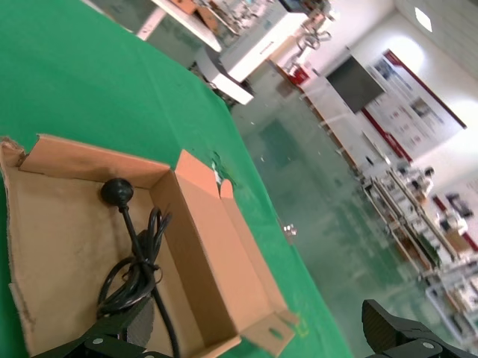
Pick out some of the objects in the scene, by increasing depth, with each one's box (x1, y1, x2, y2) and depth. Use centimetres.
coiled black cable: [97, 205, 180, 358], 25.9 cm
open cardboard box: [0, 135, 297, 357], 35.0 cm
white machine cabinet: [195, 0, 308, 104], 283.1 cm
open cardboard box: [444, 229, 474, 255], 540.0 cm
wall poster board: [362, 50, 466, 162], 619.6 cm
black display screen: [327, 57, 384, 113], 675.3 cm

